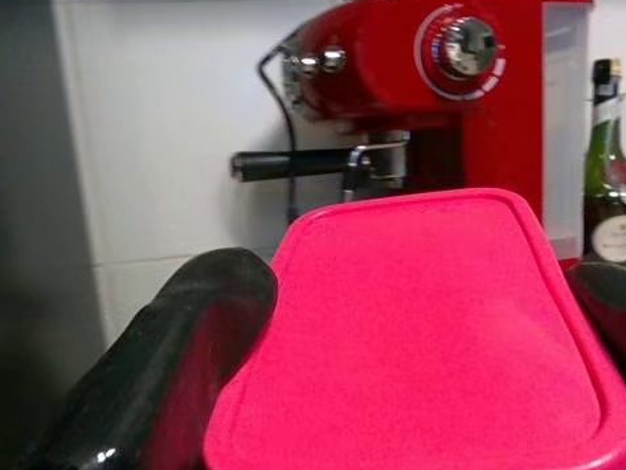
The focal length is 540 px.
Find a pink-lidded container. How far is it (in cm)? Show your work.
Pixel: (429, 400)
Endpoints: (238, 373), (615, 369)
Size in the image = √((615 − 238)² + (373 − 369)²) = 377 px
Actual size ≈ 5.5 cm
Depth = focal length × actual size ÷ size in the image = 540 × 5.5 ÷ 377 = 7.9 cm
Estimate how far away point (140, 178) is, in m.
0.588
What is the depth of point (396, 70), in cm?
40.8
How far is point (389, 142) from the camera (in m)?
0.435
